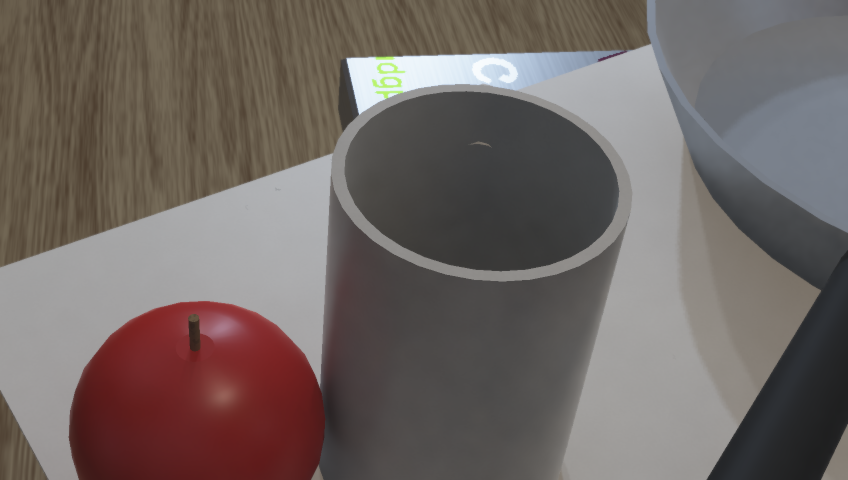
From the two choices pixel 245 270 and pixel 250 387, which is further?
pixel 245 270

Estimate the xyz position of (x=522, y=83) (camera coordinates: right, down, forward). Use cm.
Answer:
(3.8, -6.1, 49.0)

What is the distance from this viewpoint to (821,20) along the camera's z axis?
1.747ft

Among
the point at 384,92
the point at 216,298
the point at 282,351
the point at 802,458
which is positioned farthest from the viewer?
the point at 384,92

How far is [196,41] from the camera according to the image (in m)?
1.792

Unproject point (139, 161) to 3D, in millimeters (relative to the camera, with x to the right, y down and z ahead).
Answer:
(-359, -99, 1592)

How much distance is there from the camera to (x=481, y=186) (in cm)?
32.9

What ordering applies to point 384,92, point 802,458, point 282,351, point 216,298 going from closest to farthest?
1. point 802,458
2. point 282,351
3. point 216,298
4. point 384,92

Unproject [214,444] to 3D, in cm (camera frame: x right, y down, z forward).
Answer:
(-4.8, 4.7, 28.7)

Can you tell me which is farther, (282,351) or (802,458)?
(282,351)

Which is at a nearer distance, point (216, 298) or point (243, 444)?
point (243, 444)

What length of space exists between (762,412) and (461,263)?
0.093 meters

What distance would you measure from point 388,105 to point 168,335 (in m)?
0.076

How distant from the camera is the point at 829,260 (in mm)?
393

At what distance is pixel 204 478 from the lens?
0.944 ft

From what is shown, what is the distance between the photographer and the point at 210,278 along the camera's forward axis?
1.298ft

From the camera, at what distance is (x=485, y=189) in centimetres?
33.0

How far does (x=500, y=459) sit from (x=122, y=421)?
0.295 ft

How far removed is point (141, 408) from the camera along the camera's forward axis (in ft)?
0.947

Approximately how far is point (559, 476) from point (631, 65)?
0.682 feet

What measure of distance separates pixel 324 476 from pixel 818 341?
135mm

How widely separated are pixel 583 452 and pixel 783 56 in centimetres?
22.6

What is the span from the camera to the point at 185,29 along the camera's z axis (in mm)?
1811
